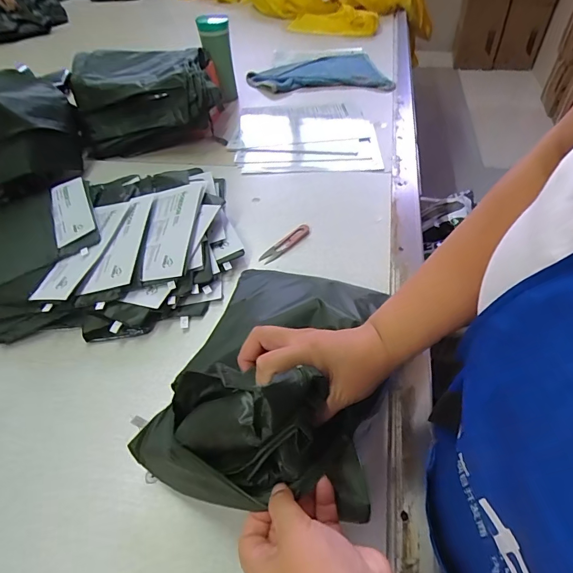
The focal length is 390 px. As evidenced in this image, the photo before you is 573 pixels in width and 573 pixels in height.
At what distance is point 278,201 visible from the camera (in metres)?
0.736

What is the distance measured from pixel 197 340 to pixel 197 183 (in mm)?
303

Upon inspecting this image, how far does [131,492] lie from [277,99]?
0.964 m

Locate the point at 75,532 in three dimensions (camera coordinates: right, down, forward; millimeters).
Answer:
(-206, 240, 383)

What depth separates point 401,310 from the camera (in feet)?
1.119

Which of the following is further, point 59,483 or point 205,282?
point 205,282

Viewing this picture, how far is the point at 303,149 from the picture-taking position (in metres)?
0.867

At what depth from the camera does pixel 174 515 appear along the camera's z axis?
1.256 feet

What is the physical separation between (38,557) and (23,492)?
2.73 inches

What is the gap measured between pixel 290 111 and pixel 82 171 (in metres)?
0.527

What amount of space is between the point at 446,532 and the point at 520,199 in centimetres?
27.4

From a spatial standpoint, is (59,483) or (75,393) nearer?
(59,483)

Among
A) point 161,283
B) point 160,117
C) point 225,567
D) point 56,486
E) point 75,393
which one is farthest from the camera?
point 160,117

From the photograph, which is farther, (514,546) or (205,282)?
(205,282)

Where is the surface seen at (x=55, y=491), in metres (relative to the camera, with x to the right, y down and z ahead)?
(-0.241, 0.213, 0.410)

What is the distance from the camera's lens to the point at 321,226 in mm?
671

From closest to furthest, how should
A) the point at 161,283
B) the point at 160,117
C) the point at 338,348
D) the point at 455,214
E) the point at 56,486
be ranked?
the point at 338,348 → the point at 56,486 → the point at 161,283 → the point at 160,117 → the point at 455,214

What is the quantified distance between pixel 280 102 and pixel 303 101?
6.2 centimetres

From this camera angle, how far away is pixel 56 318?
537mm

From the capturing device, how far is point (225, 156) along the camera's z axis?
0.859 metres

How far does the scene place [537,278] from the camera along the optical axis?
0.170m

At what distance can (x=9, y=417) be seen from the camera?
0.468m

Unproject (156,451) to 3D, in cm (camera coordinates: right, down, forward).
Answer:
(-12.4, 15.7, 37.5)
